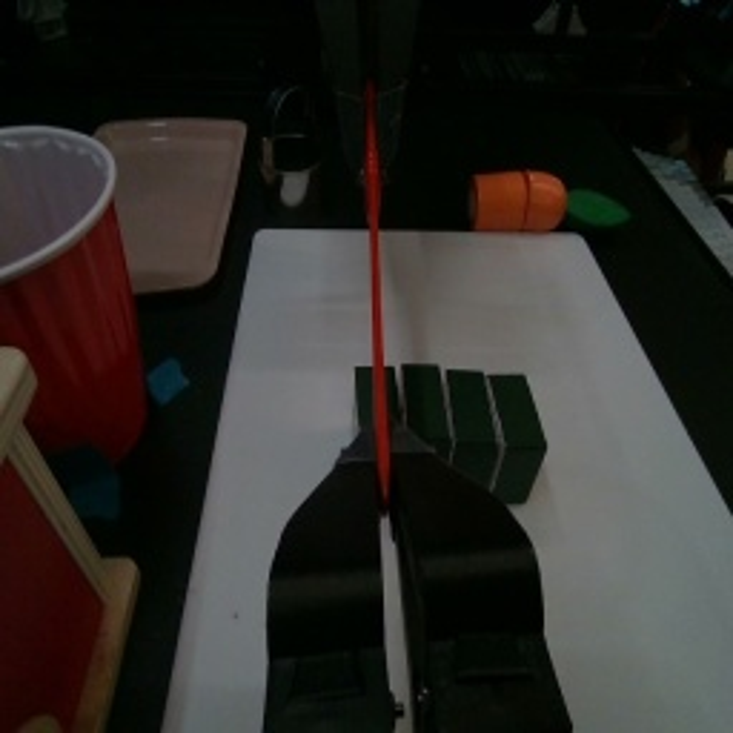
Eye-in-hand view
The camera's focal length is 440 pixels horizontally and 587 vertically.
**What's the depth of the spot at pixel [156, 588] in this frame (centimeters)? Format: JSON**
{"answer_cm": 18.5}

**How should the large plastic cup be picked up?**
Grip it gently by its sides or rim so that it doesn't get crushed or tip over.

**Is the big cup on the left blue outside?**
No, it's red outside.

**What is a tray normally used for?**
Carrying or holding items.

